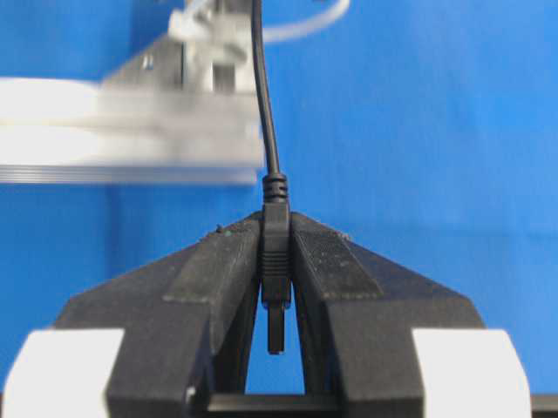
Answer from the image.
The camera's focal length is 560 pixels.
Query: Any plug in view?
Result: Yes
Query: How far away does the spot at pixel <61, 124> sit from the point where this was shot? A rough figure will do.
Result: 19 centimeters
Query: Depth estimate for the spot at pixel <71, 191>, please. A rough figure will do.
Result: 21 centimeters
